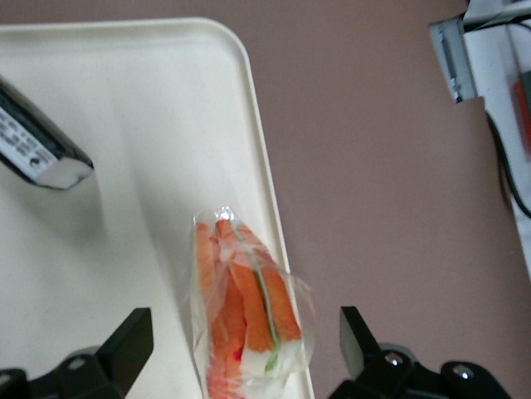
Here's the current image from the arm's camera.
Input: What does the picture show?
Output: A robot gripper's black jaws are over a pale tray holding a clear-wrapped orange and white food-like item and a dark item with a white label, on a brownish surface.
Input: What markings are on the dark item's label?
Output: It has small dark printed markings on a white background.
Input: Could you tell me how far to the left or right the sandwich seen at (246, 312) is from the fingers? Answer in a sentence.
Output: It's 0.1 centimetres left.
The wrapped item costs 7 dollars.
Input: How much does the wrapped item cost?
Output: 7 dollars
